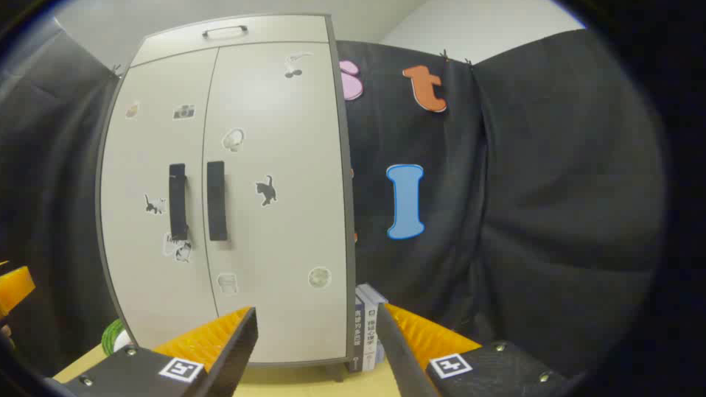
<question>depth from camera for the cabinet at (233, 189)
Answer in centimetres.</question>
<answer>38.5 cm</answer>
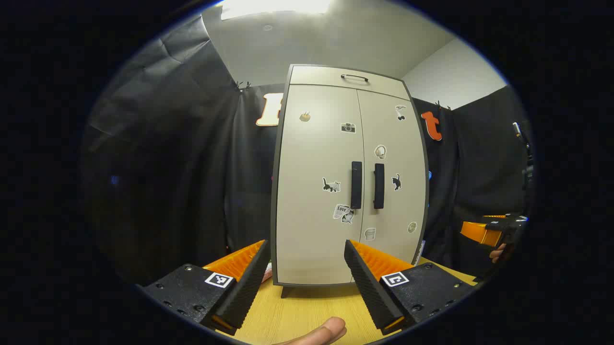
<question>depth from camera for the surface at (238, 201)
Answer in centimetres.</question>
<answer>82.1 cm</answer>
